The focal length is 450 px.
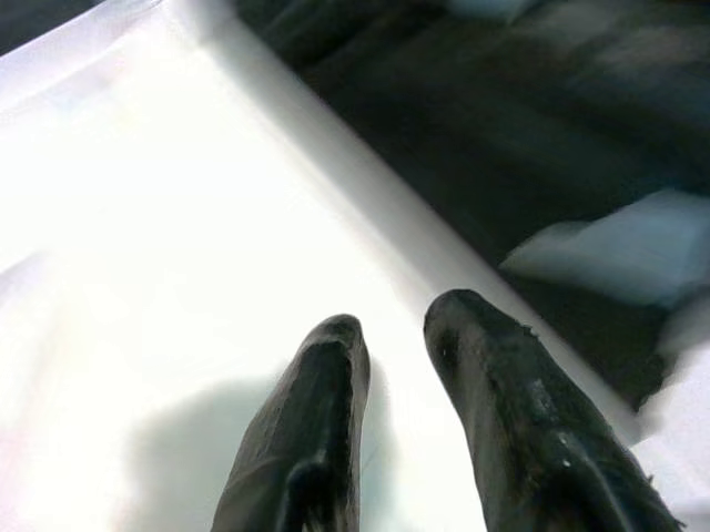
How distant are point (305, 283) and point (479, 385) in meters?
0.110

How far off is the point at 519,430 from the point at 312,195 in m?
0.152

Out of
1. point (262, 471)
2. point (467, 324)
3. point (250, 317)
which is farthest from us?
point (250, 317)

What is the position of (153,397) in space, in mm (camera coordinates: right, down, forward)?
(-71, 46, 156)

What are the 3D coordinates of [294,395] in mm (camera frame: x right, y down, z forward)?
(-10, 19, 67)

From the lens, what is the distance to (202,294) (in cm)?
17.2

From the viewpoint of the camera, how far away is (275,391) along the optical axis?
0.234 ft

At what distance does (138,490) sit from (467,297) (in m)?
0.119

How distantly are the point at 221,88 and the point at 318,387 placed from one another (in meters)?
0.206

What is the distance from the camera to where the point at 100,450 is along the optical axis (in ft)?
0.478

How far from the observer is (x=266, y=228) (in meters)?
0.189

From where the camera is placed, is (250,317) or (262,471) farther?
(250,317)

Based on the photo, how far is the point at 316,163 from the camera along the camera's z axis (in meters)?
0.206

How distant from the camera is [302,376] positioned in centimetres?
7.0

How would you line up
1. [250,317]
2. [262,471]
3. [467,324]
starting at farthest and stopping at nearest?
[250,317] → [467,324] → [262,471]

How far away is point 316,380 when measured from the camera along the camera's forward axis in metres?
0.068

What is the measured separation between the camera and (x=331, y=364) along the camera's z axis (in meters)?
0.071

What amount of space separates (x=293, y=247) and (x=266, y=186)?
0.035m

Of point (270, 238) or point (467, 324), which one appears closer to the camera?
point (467, 324)

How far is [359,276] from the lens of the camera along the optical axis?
0.575 feet

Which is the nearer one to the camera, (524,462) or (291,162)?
(524,462)

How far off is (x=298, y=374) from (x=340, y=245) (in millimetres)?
115

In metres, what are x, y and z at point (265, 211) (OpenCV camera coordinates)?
(-0.040, -0.024, 0.194)
